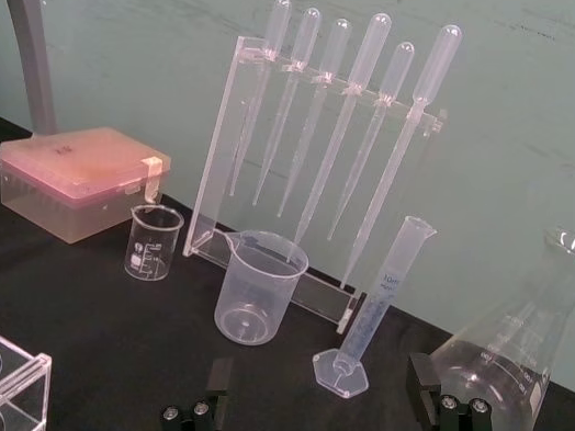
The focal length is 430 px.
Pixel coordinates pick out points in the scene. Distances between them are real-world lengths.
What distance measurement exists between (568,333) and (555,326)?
0.394 m

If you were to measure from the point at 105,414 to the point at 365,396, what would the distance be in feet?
0.559

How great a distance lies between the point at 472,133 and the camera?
561 mm

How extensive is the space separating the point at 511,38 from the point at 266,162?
1.228 feet

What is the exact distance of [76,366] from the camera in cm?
25.5

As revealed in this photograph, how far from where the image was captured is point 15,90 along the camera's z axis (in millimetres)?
848

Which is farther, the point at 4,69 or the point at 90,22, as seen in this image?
the point at 4,69

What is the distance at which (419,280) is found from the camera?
0.649 meters

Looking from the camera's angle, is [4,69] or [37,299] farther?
[4,69]

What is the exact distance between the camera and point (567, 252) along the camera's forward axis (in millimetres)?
246

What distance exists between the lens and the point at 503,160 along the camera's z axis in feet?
1.825

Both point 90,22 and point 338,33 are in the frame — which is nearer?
point 338,33

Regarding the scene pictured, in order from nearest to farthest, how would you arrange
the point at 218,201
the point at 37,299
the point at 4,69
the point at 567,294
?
the point at 567,294 → the point at 37,299 → the point at 218,201 → the point at 4,69

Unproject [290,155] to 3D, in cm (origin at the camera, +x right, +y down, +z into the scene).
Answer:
(0.5, -9.4, 67.3)

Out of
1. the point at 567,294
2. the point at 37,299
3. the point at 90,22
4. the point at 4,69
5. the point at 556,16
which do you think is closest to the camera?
the point at 567,294

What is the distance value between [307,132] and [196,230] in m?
0.298

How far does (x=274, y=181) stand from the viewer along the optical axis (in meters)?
0.696

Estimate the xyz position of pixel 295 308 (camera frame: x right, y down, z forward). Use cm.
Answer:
(0.7, 7.9, 36.5)

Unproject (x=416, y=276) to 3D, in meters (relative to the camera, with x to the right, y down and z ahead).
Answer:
(0.195, 0.093, 0.649)

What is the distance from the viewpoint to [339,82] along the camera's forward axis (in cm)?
31.6

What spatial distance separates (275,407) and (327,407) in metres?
0.036

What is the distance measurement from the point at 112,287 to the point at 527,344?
288mm

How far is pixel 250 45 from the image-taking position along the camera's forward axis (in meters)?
0.319
